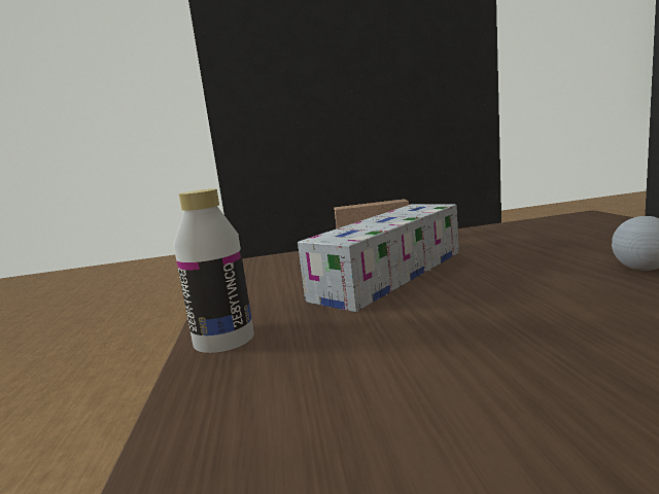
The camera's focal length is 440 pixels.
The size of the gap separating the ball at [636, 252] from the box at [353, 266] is 168 mm.
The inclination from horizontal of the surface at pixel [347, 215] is 90°.
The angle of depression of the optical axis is 13°.
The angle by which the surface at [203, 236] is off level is 63°.
